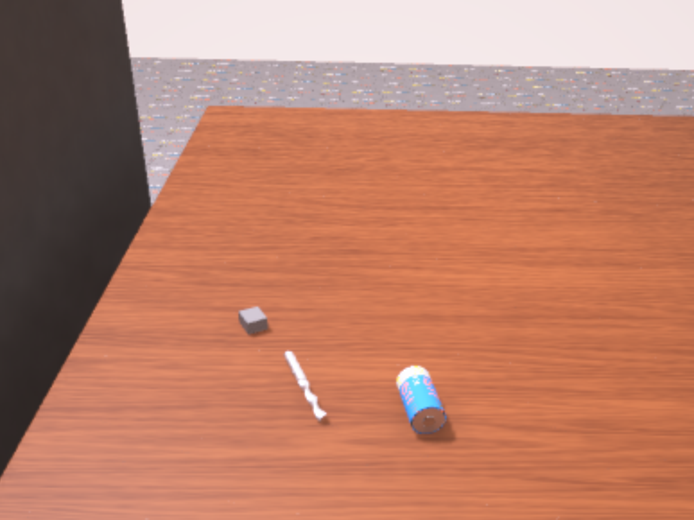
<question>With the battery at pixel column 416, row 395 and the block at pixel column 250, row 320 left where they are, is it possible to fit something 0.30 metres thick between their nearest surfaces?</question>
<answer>nope</answer>
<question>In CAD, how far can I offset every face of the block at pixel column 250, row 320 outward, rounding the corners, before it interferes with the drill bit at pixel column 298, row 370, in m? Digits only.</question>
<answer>0.06</answer>
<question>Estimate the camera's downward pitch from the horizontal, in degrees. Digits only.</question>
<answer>28</answer>
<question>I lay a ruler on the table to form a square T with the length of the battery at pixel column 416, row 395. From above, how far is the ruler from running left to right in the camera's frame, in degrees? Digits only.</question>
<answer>10</answer>
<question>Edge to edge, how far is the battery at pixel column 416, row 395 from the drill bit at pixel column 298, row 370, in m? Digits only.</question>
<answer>0.07</answer>
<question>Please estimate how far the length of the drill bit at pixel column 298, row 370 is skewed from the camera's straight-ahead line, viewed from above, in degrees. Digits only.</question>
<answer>22</answer>
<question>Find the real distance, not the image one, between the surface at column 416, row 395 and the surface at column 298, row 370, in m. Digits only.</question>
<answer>0.13</answer>
